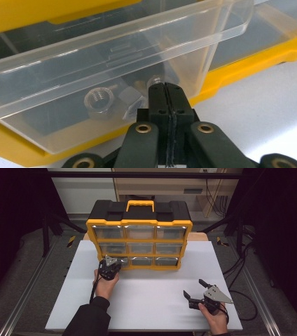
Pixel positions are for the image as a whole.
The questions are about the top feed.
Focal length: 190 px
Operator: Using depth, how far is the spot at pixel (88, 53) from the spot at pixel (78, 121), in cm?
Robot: 4.5 cm
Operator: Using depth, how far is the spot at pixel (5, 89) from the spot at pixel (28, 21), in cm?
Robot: 2.4 cm
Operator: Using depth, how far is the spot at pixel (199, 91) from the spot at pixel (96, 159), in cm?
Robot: 10.4 cm
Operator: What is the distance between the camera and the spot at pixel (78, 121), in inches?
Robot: 3.6 in
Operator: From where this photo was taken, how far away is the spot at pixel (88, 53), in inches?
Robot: 2.4 in
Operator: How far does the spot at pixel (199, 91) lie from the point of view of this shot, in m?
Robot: 0.145 m
